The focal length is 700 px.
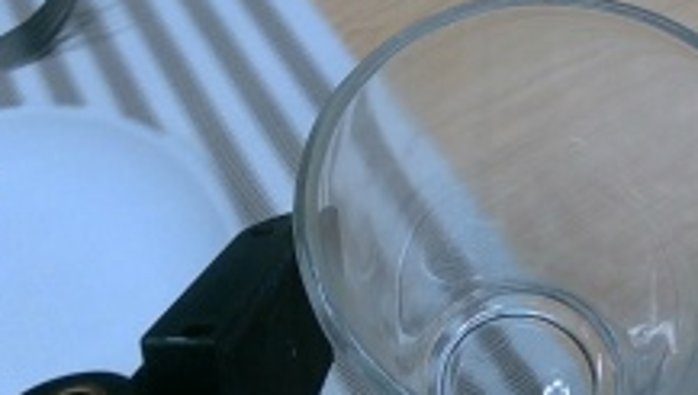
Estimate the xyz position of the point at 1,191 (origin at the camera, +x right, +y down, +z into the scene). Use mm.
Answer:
(-133, -2, 303)

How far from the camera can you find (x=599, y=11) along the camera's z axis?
0.288ft

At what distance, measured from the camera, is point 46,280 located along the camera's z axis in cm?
28.0

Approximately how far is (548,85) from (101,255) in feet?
0.711

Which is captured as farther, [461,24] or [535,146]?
[535,146]

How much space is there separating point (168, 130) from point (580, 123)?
0.749 feet

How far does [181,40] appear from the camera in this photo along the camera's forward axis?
333 millimetres

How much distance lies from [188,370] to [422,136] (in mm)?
53

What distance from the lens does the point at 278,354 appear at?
0.277ft

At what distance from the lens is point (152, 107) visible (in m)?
0.318

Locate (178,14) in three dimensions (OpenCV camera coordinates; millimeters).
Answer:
(-74, -83, 342)

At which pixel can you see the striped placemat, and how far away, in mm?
(281, 46), 318 mm

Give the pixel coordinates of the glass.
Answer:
(554, 239)

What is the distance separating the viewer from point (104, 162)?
294mm

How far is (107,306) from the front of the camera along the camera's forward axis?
0.269 m

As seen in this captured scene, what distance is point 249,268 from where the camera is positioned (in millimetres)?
87
